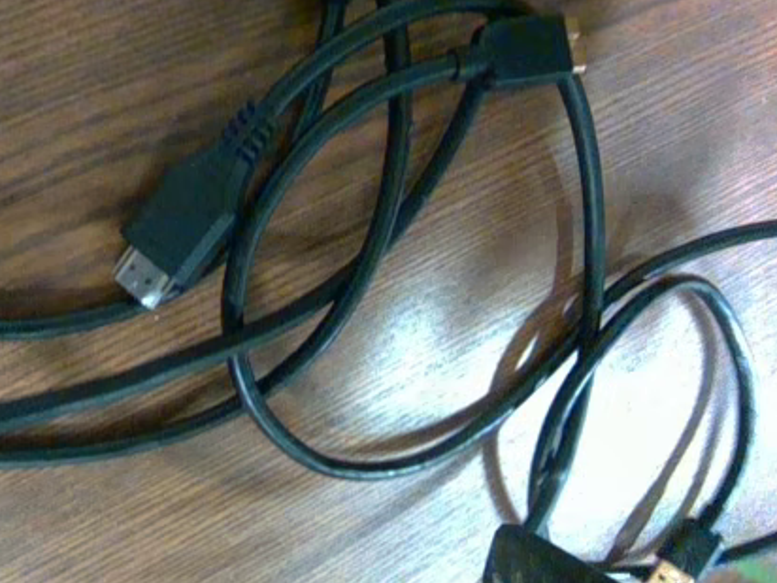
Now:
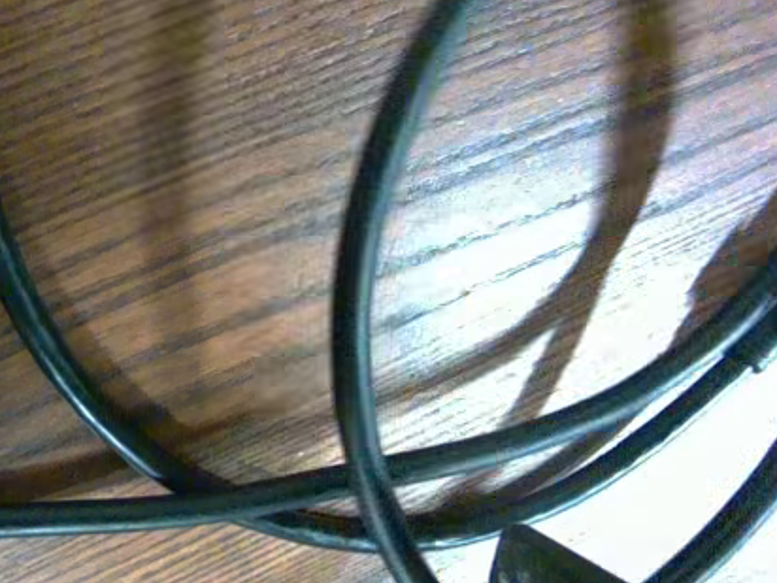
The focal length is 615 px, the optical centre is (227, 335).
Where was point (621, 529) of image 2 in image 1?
[421, 388]
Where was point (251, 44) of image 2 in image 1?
[93, 21]
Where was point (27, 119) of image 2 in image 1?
out of view
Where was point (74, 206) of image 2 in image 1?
out of view
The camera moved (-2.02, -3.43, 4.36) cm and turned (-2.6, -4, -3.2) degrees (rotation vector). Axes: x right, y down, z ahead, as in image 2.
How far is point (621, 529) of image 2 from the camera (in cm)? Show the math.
Same point in image 1: (421, 388)
Lens distortion: small
With the camera's turn undone = (421, 388) rotated by (2.6, 4, 3.2) degrees = (466, 373)
Parallax in y = 373 - 529 = -156 px
Pixels from centre = 373 - 335 = 38 px
Depth = (focal length * move down - pixels from centre * move ahead) / parallax = (615 * (-3.43) - 38 * 4.36) / (-156) = (-2109.45 - 165.68) / (-156) = -2275.13 / (-156) = 14.6 cm
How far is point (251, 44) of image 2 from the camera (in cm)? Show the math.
Same point in image 1: (93, 21)
Lens distortion: small
With the camera's turn undone = (93, 21) rotated by (2.6, 4, 3.2) degrees = (153, -17)
Parallax in x = 153 - 251 = -98 px
Pixels from centre = 153 - 227 = -74 px
Depth = (focal length * move right - pixels from centre * move ahead) / parallax = (615 * (-2.02) - (-74) * 4.36) / (-98) = (-1242.3 - (-322.64)) / (-98) = -919.66 / (-98) = 9.4 cm
